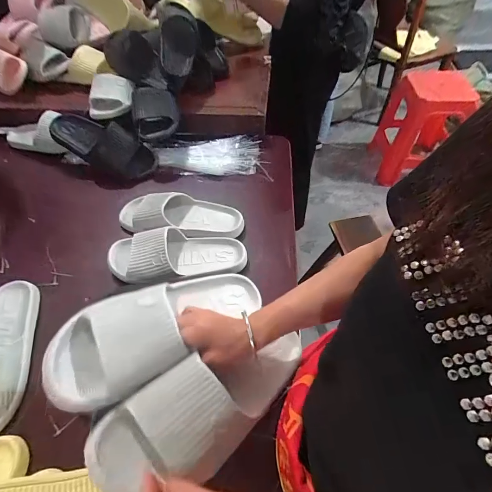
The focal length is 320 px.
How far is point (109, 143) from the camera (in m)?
0.77
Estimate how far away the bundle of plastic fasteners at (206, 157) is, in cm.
82.5
